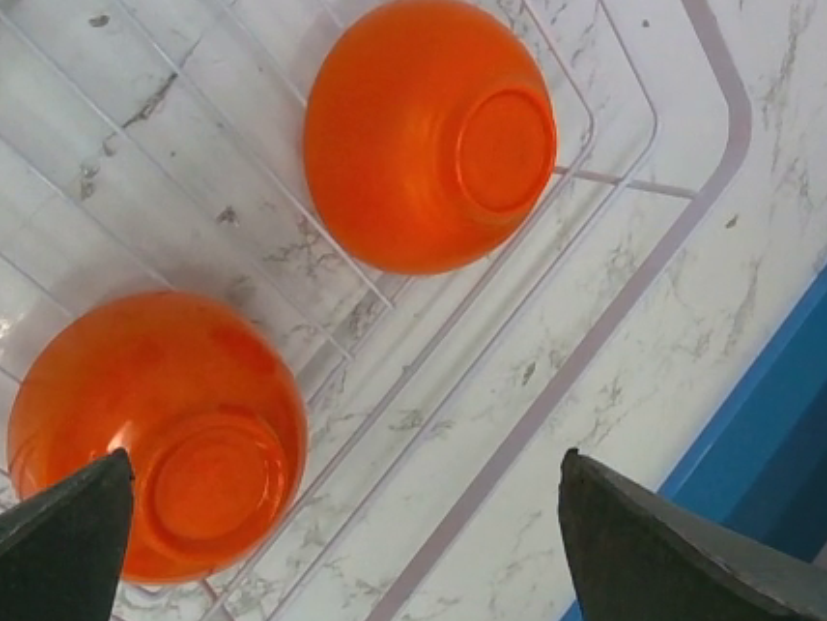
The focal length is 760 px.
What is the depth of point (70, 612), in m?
0.117
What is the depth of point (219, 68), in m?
0.294
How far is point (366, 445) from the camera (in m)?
0.376
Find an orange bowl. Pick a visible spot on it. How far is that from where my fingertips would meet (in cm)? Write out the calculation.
Where the fingertips would meet: at (342, 475), depth ≈ 14.9 cm
Orange bowl: at (429, 130), depth ≈ 26.5 cm
Forward = object depth − fingertip depth = 26.5 − 14.9 = 11.6 cm
Right of the fingertips ≈ 2.9 cm
Down from the fingertips ≈ -10.4 cm
Distance = √(forward² + right² + down²) = √(11.6² + 2.9² + (-10.4)²) = 15.8 cm
